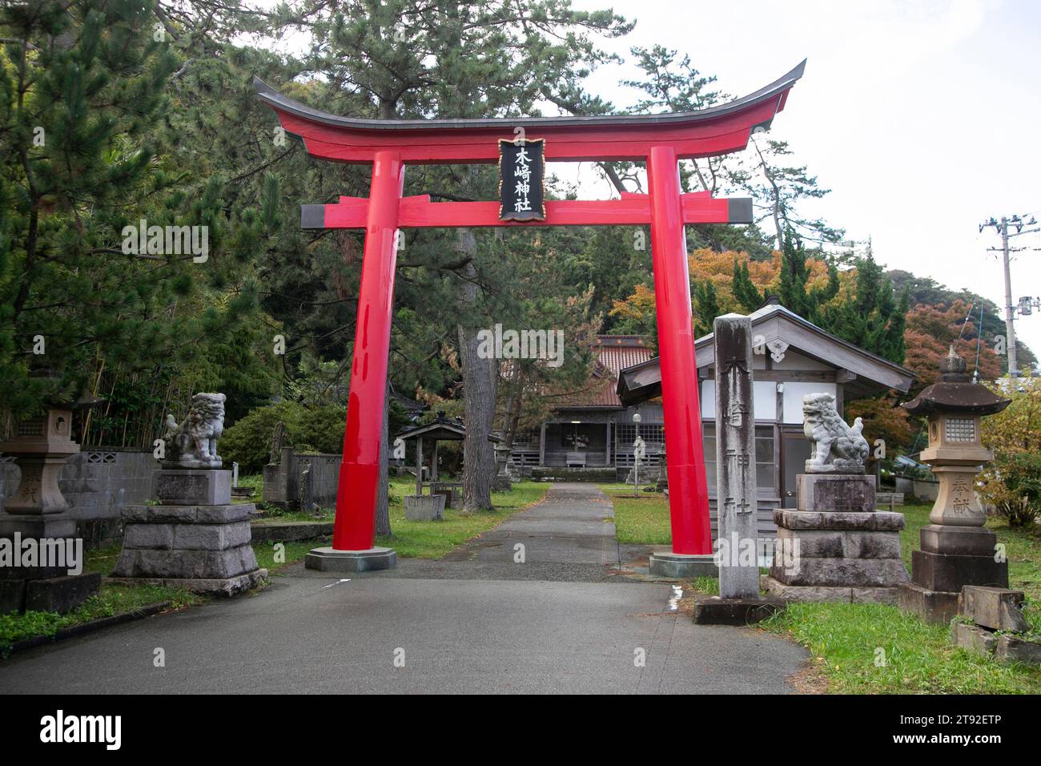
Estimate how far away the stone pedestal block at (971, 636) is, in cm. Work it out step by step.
Edge pixels: (951, 632), (997, 646)
Actual size ≈ 34.8 cm
Size in pixels = √((997 − 951)² + (646 − 632)²) = 48 px
Focal length ≈ 800 px
Distance = focal length × actual size ÷ size in pixels = 800 × 34.8 ÷ 48 = 580.0 cm
